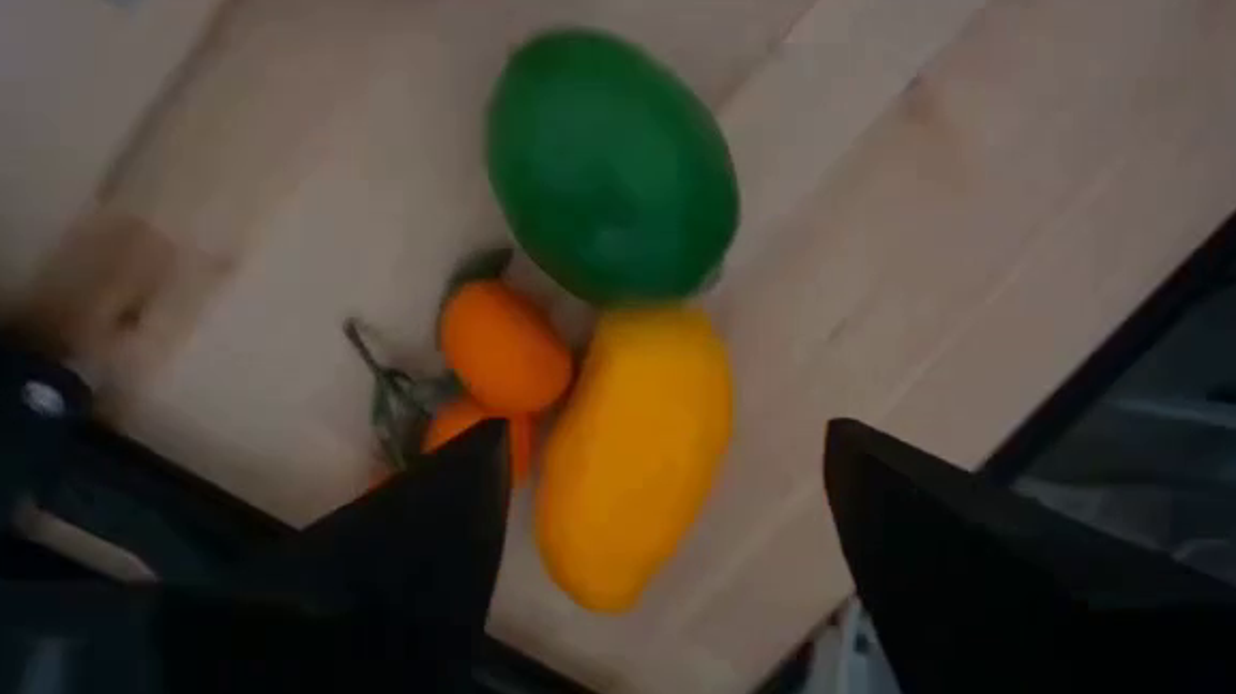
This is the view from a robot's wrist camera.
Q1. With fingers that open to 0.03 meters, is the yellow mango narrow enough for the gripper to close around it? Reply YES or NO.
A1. NO

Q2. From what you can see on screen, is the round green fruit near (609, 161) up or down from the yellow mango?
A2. Up

